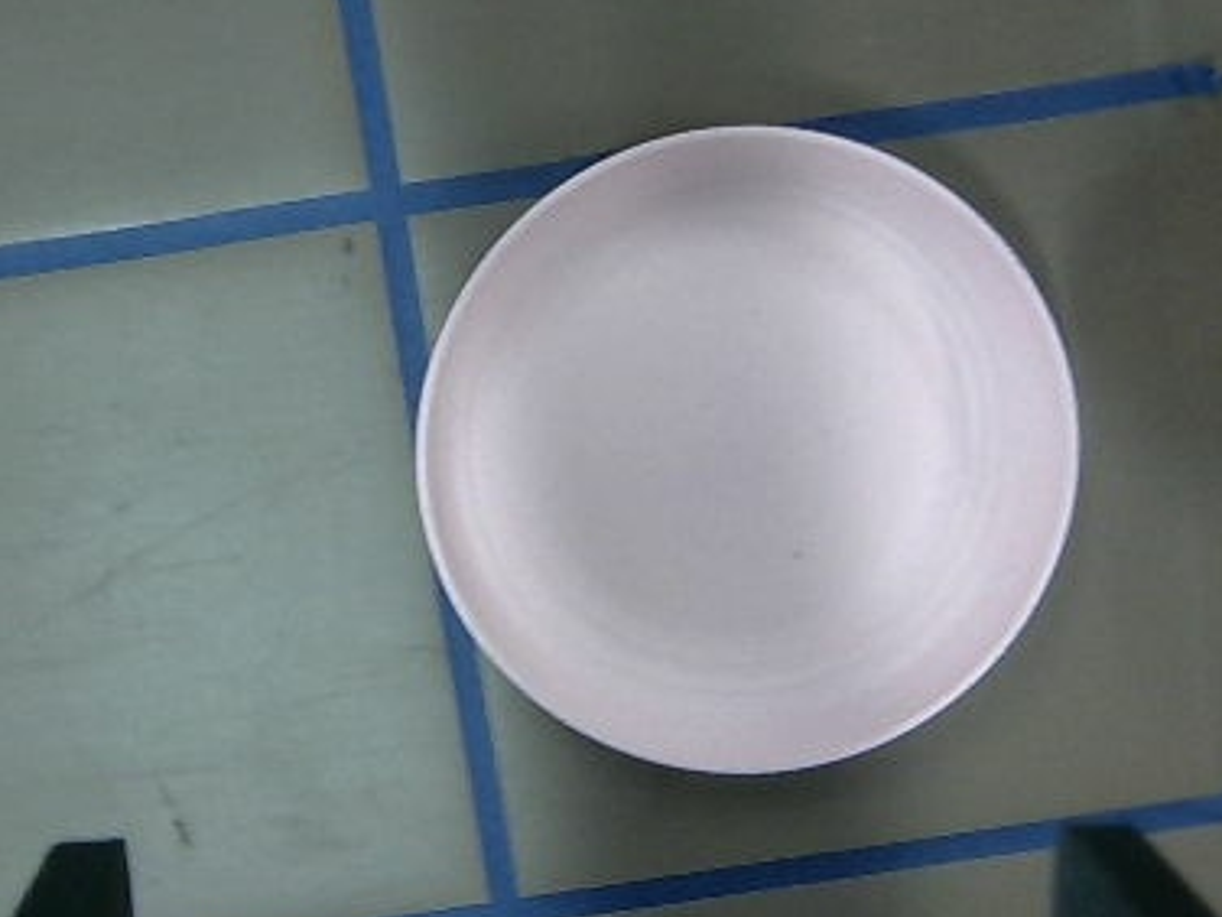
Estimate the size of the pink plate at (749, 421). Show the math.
Real size ≈ 20.0 cm
Edges: (515, 682), (977, 219)
Size in pixels = √((977 − 515)² + (682 − 219)²) = 654 px
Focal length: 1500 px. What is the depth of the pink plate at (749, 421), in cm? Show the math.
Depth = focal length × real size / size in pixels = 1500 × 20.0 / 654 = 45.9 cm
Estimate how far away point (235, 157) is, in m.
0.47
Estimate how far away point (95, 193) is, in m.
0.47
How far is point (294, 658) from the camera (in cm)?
49.5
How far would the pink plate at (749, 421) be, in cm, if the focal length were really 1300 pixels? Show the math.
Depth = focal length × real size / size in pixels = 1300 × 20.0 / 654 = 39.8 cm
